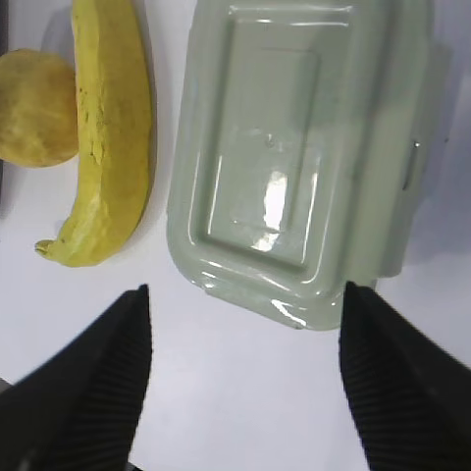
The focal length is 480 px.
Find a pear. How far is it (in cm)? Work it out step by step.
Position in the image: (15, 124)
Edges: (4, 54), (4, 160)
Apparent span = 160 - 54 = 106 px
Real span ≈ 6.4 cm
Depth = focal length × real span / apparent span = 480 × 6.4 / 106 = 29.0 cm
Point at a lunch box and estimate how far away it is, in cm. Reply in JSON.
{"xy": [294, 157], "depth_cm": 18.5}
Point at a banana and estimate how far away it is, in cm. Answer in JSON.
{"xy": [108, 128], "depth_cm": 27.5}
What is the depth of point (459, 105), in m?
0.21
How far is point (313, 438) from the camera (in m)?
0.26
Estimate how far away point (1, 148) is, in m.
0.30
